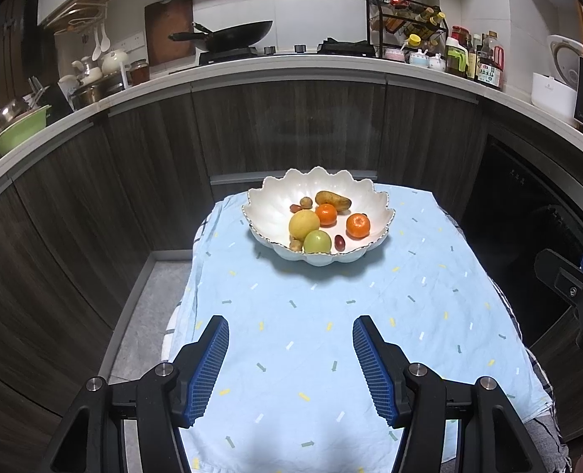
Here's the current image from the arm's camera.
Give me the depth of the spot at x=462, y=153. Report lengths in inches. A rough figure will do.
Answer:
30 in
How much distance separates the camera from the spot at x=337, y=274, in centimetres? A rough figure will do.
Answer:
42 cm
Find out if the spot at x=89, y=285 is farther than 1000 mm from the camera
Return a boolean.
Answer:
False
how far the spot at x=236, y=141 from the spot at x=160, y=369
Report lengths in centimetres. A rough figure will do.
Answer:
80 cm
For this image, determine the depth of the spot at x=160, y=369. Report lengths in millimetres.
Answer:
69 mm
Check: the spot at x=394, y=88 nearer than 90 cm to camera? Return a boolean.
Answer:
True
